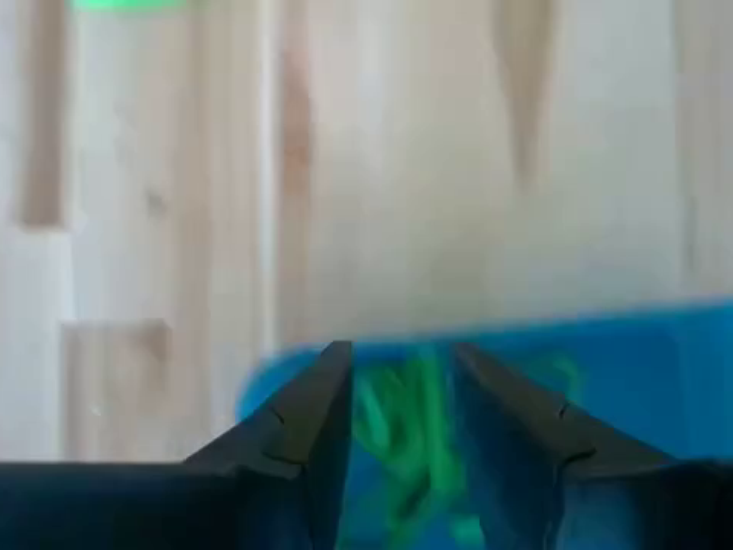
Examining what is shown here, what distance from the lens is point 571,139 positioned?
21.7 cm

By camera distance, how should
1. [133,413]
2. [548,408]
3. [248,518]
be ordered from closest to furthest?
[248,518]
[548,408]
[133,413]

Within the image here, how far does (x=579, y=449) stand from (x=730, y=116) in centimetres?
23.1

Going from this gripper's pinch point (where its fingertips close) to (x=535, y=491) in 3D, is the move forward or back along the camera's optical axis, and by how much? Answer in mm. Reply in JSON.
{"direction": "back", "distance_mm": 44}

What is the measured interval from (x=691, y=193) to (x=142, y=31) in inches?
9.77

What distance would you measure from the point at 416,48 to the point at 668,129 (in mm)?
118

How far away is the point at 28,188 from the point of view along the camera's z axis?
7.94 inches

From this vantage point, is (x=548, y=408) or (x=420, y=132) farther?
(x=420, y=132)

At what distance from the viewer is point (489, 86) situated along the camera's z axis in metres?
0.216

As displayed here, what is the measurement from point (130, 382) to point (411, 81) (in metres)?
0.173

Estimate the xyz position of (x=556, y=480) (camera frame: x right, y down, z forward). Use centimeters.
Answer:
(2.3, 2.5, 6.0)

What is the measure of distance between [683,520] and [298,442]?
0.041 meters

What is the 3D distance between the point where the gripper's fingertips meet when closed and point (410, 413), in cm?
10.2

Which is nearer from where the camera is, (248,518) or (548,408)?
(248,518)

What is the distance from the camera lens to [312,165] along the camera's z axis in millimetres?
209

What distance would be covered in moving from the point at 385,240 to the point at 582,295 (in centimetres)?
8.8

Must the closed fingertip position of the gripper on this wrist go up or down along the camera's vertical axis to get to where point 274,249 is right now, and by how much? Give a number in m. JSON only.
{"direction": "up", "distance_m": 0.031}

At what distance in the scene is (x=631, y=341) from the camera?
8.40 inches

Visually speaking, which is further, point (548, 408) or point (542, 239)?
point (542, 239)

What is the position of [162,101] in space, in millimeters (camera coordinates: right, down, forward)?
(-86, -73, 207)

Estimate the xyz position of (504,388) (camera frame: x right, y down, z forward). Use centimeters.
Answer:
(2.2, 1.8, 8.0)

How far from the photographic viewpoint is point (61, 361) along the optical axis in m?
0.199

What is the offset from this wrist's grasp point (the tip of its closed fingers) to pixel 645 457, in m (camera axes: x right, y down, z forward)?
(0.024, 0.002, -0.051)

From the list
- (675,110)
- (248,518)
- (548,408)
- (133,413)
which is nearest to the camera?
(248,518)

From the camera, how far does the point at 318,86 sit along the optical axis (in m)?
0.211

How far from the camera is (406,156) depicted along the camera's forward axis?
212 millimetres

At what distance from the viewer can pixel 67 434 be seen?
197mm
